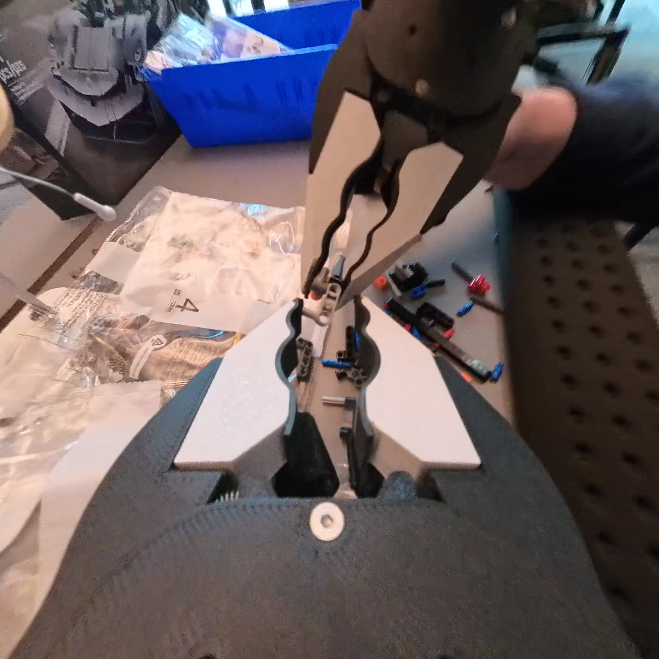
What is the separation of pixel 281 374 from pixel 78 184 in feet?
1.533

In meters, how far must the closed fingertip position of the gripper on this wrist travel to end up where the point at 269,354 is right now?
0.065

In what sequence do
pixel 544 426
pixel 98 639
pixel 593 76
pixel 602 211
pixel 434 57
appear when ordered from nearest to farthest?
pixel 98 639 → pixel 434 57 → pixel 544 426 → pixel 602 211 → pixel 593 76

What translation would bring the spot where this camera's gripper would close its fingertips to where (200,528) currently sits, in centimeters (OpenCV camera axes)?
(-2.3, 5.0, -10.3)

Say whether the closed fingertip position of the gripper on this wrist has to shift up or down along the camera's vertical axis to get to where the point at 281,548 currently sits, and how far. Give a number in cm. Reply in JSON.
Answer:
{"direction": "down", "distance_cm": 5.2}

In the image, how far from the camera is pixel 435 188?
0.141 metres

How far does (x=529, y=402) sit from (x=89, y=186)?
547 mm

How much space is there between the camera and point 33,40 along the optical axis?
0.297 metres

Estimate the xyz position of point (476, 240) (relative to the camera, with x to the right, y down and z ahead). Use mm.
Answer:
(151, -92, 283)

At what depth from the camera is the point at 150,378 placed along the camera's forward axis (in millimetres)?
202

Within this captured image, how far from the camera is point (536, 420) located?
0.587ft

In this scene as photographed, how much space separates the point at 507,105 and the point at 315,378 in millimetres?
200

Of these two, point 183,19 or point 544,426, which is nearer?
point 544,426

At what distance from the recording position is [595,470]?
157 mm

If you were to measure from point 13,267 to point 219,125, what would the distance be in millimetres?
339

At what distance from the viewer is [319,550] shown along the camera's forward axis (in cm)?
4.6

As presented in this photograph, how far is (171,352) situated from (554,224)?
1.143 ft

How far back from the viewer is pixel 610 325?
0.200m

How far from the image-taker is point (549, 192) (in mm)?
241

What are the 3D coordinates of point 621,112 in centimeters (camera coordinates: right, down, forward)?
(20.8, -15.5, 19.7)

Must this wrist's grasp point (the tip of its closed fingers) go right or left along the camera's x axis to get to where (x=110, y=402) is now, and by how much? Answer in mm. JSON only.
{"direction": "left", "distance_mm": 146}

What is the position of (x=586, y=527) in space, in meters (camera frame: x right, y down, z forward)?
(0.135, 0.104, 0.146)

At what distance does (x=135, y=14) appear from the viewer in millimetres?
392

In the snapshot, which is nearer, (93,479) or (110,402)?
(93,479)

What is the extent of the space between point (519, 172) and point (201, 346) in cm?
29.4

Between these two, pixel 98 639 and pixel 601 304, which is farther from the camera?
pixel 601 304

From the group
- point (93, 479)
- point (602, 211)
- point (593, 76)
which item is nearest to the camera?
point (93, 479)
